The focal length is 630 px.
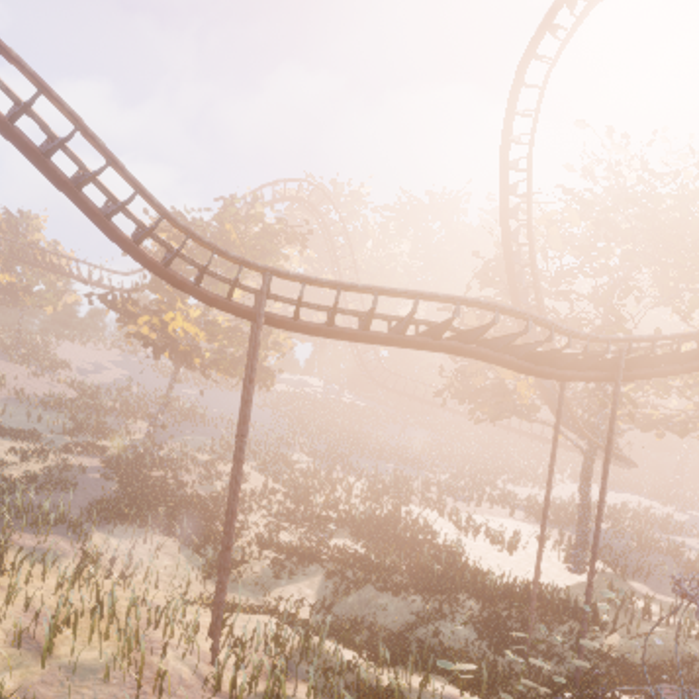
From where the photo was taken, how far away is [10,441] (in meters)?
32.3

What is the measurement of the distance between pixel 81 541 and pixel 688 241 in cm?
3111

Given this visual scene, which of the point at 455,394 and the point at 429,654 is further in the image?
the point at 455,394

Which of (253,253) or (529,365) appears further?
(253,253)

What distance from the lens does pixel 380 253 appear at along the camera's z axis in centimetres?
7500

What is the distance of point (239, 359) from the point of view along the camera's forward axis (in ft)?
114

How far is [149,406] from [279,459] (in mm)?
14650

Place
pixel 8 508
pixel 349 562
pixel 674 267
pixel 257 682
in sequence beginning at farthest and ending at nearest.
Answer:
1. pixel 674 267
2. pixel 349 562
3. pixel 8 508
4. pixel 257 682

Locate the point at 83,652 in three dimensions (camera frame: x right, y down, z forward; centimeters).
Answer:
(-608, 694, 1276)

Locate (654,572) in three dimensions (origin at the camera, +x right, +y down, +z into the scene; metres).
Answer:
(16.03, 12.19, 35.24)

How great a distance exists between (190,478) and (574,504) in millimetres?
29363

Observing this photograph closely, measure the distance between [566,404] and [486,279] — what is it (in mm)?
7928

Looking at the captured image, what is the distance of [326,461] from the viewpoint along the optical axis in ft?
148

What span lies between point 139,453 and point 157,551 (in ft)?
44.8

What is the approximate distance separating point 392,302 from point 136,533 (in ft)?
180

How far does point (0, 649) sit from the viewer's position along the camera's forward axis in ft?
36.2

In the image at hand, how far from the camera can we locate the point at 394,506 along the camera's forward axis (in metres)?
36.5

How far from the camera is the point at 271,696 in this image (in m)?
12.7

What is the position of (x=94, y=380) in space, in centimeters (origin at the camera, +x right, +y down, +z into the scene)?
(-2241, 274, 5231)

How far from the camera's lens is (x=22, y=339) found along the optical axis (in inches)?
2213

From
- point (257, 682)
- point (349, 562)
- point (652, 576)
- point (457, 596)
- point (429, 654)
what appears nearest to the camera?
point (257, 682)

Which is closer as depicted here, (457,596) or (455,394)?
(457,596)

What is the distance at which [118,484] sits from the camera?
29307mm
